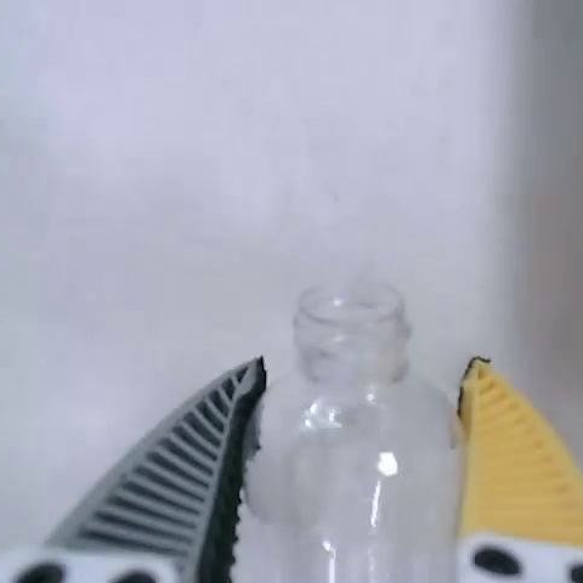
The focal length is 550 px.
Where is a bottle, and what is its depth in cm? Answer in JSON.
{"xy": [352, 480], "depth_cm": 9.5}
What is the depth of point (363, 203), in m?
0.148
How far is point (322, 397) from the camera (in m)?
0.101
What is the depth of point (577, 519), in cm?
8.2
